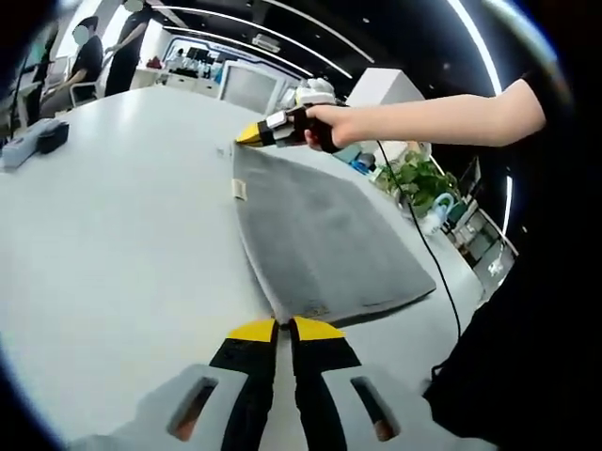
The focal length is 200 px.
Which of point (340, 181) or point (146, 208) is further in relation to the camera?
point (340, 181)

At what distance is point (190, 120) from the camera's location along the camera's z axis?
1.191 ft

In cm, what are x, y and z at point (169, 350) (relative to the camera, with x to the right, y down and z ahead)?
(-6.7, 6.7, 7.9)

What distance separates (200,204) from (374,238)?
0.911 ft

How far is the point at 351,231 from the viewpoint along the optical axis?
294 mm

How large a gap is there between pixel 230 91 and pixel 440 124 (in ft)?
4.265

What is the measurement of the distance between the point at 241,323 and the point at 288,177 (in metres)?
0.266

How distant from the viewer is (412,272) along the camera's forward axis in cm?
29.8

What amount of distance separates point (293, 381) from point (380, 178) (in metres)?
0.908

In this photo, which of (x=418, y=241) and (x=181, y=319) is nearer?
(x=181, y=319)

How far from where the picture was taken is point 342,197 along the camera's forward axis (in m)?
0.400

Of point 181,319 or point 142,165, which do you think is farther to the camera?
point 142,165

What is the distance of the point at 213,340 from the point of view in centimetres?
9.8

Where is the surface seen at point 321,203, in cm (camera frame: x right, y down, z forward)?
(4.7, -4.1, 31.8)

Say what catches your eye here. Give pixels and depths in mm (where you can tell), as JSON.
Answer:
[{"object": "white tabletop", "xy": [113, 244]}, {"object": "small white tag", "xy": [239, 190], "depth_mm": 223}, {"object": "grey towel", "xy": [324, 244], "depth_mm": 228}, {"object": "green plant", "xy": [418, 178], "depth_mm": 714}]

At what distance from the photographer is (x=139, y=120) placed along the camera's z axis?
0.833 feet

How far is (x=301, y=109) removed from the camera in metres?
0.281

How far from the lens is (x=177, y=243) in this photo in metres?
0.135
